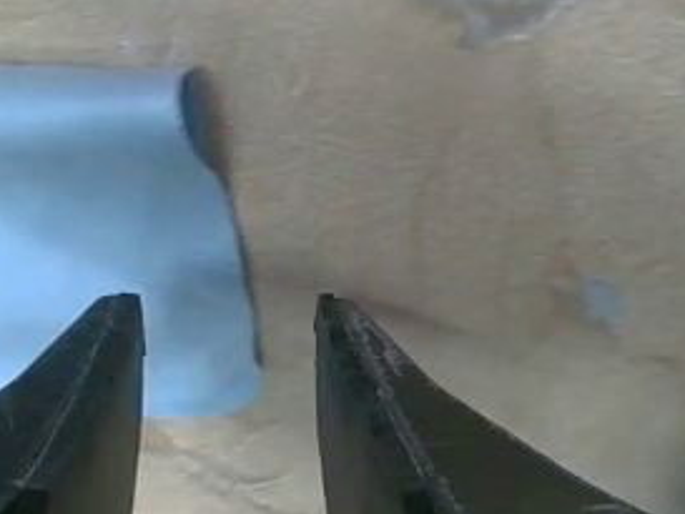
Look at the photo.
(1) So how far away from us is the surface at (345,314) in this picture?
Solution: Roughly 5.3 in.
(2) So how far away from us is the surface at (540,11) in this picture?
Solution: Roughly 5.1 in.
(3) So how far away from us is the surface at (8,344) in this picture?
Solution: Roughly 6.8 in.
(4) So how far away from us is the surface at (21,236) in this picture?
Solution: Roughly 6.3 in.
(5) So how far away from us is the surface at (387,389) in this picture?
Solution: Roughly 4.2 in.
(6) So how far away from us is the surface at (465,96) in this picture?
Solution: Roughly 5.4 in.
